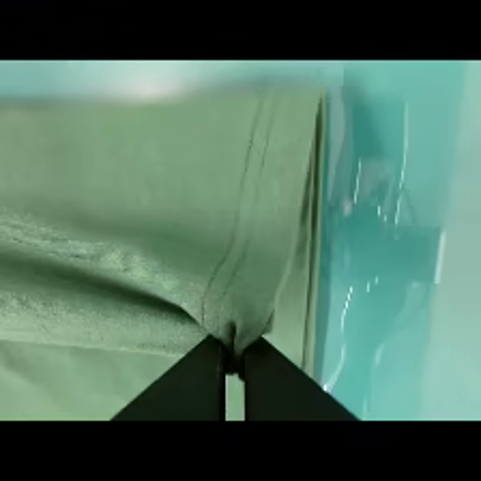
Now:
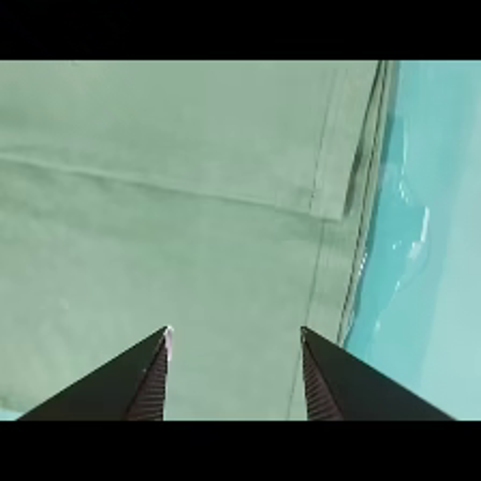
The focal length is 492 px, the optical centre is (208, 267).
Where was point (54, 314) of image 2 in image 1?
out of view
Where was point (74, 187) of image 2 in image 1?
out of view
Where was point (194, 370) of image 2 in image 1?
out of view
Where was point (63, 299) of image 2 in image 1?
out of view
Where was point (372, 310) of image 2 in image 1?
out of view
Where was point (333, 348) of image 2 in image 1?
on the gripper
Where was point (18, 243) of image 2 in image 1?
out of view
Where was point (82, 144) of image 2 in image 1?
out of view
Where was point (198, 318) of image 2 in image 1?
out of view
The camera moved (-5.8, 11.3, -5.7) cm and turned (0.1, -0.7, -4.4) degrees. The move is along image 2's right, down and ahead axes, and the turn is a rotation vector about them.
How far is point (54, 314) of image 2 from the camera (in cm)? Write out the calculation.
Match in image 1: out of view, so can't triangulate
Depth: about 42.1 cm
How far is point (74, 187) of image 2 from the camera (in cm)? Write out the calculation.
Match in image 1: out of view, so can't triangulate
Depth: about 38.6 cm
